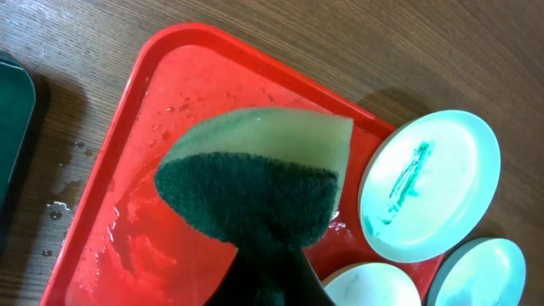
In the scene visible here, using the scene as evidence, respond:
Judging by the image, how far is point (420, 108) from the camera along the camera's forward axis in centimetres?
32.0

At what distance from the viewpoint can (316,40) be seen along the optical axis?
26.6 cm

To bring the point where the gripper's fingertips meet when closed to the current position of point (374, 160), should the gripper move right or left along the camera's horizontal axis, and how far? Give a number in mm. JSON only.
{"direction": "right", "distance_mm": 105}

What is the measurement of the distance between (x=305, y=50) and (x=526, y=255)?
49.0 cm

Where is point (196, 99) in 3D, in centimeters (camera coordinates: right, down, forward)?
(-6.6, -4.7, 23.8)

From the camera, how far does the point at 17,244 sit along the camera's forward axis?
0.22m

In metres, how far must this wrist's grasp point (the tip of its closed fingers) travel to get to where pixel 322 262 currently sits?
0.24

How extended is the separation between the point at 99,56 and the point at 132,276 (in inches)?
7.52

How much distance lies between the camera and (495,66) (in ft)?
1.14

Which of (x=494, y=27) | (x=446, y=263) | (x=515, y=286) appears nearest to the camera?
(x=494, y=27)

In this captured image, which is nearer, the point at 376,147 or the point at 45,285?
the point at 45,285

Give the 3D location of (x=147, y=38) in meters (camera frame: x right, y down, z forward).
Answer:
(-0.101, -0.093, 0.221)

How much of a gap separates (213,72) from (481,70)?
32.9cm

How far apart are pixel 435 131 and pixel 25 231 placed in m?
0.40

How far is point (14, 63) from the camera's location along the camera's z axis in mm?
193

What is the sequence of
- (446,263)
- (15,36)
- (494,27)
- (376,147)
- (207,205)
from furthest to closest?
1. (446,263)
2. (494,27)
3. (376,147)
4. (15,36)
5. (207,205)

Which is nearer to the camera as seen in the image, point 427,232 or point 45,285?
point 45,285

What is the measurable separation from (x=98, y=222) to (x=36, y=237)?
0.04 meters

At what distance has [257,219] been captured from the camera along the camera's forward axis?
0.07 meters

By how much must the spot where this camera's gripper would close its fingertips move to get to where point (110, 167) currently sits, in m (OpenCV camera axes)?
(-0.132, -0.022, 0.128)

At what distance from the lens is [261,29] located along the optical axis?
0.815ft

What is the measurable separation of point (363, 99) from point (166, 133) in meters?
0.20

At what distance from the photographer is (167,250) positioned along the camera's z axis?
0.25m

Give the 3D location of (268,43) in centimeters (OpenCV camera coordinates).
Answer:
(-0.4, -10.1, 25.2)

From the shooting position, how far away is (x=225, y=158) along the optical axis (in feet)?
0.24

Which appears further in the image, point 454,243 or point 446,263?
point 446,263

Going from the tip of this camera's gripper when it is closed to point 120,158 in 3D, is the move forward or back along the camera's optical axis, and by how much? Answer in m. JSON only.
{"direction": "forward", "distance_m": 0.133}
